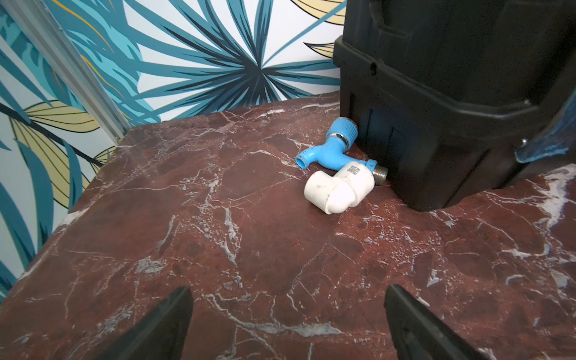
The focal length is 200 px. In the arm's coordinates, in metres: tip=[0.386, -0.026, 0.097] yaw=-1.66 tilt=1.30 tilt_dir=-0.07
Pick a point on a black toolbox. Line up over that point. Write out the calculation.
Black toolbox: pixel (459, 74)
Where the gripper would land: (296, 338)
Error right in the picture ≈ 0.111 m
Error up in the picture ≈ 0.095 m
Picture right, in the arm's axes = (cos(yaw), sin(yaw)) = (cos(-1.66), sin(-1.66)) = (-0.089, -0.996)
Picture up, in the arm's axes = (-sin(yaw), cos(yaw)) = (0.996, -0.089)
Move = error right × picture right + error up × picture up = 0.111 × (-0.089, -0.996) + 0.095 × (0.996, -0.089) = (0.085, -0.119) m
New position = tip + move = (0.386, -0.026) + (0.085, -0.119) = (0.471, -0.145) m
Length of the move = √(0.085² + (-0.119)²) = 0.146 m
Already lined up (within 0.02 m)? 0.146 ≥ 0.02, so no
